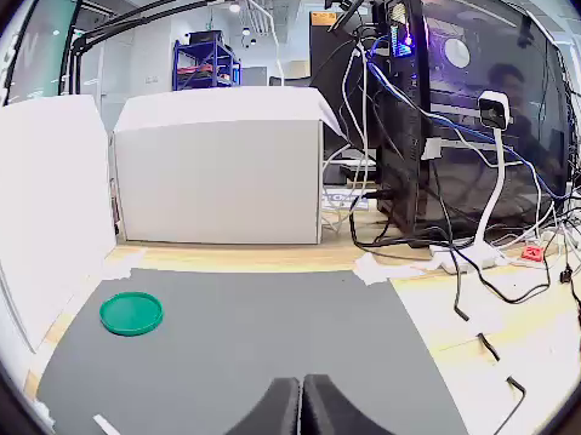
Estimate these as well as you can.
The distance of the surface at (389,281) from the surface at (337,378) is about 0.186 m.
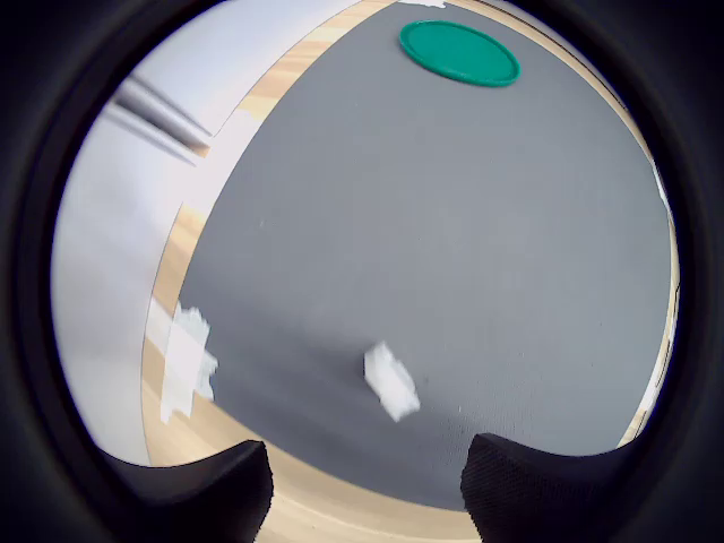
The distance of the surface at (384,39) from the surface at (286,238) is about 0.156 m.
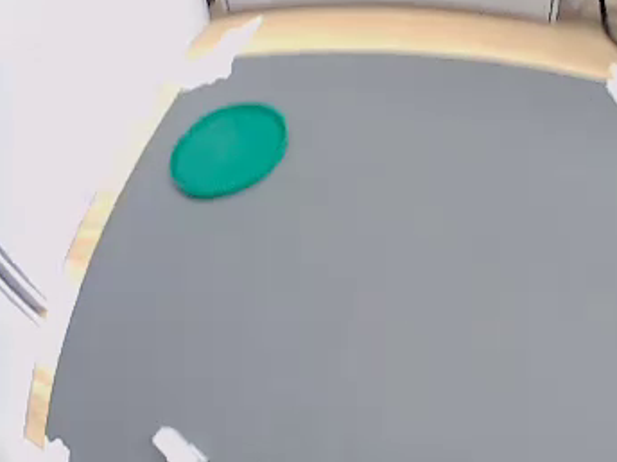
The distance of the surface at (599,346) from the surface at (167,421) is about 0.226 m.
